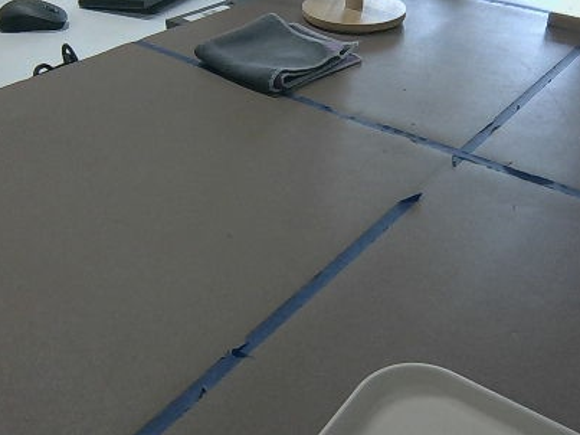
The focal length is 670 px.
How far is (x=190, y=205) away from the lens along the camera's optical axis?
47.1 cm

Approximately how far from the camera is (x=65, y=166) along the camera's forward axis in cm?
51.8

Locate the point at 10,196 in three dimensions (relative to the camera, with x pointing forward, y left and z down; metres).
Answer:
(0.485, 0.195, -0.015)

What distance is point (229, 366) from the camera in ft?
1.144

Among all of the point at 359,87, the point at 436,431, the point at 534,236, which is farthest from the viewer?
the point at 359,87

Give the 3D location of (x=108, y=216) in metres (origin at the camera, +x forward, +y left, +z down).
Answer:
(0.461, 0.121, -0.001)

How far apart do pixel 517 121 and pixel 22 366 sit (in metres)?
0.427

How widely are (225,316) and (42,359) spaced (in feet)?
0.312

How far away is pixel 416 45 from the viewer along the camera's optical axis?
28.36 inches

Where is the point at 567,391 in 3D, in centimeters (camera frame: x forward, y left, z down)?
(32.8, -13.8, 8.6)

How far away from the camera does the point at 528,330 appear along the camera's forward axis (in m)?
0.363

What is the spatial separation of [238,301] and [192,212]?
0.098 metres

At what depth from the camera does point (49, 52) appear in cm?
94.9

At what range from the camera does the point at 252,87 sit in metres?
0.633

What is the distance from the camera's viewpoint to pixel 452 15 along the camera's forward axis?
31.61 inches

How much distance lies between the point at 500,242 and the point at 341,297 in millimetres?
117

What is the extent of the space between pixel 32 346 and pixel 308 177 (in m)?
0.222

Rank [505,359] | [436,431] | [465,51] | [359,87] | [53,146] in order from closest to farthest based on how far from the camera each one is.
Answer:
[436,431]
[505,359]
[53,146]
[359,87]
[465,51]

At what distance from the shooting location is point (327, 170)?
0.506 meters

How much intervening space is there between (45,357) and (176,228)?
12.2 cm

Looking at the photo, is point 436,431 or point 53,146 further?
point 53,146

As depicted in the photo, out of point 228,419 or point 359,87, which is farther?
point 359,87

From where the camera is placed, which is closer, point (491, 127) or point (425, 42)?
point (491, 127)
